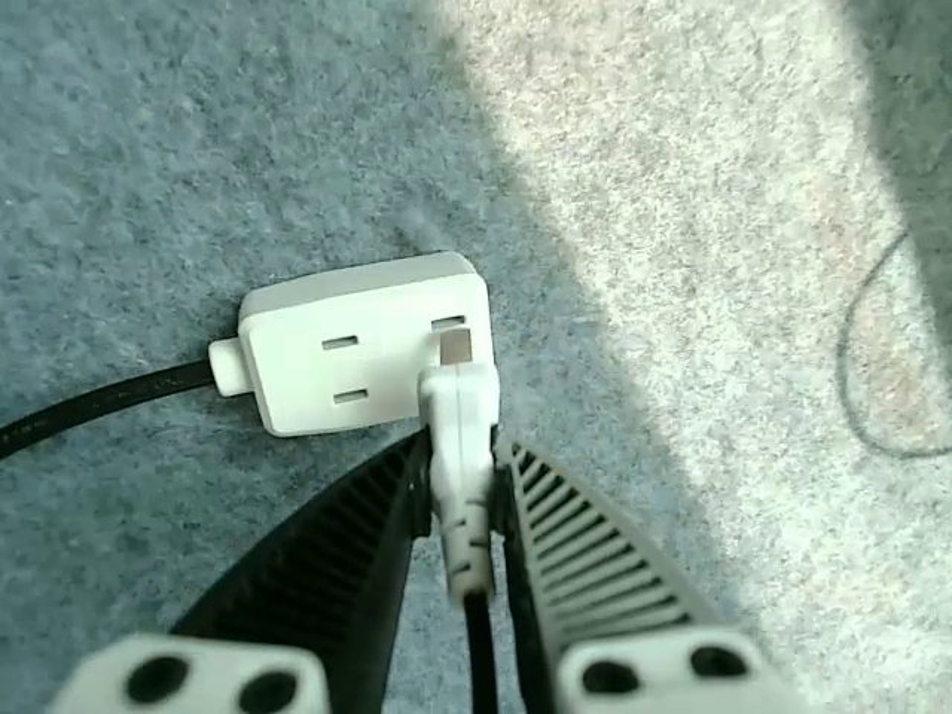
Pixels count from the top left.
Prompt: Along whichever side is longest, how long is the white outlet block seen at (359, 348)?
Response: 5.8 centimetres.

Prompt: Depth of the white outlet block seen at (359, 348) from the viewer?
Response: 13.5 centimetres.

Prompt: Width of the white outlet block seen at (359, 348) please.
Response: 3.4 centimetres.

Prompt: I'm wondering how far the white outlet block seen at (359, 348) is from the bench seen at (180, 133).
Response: 5.3 centimetres.

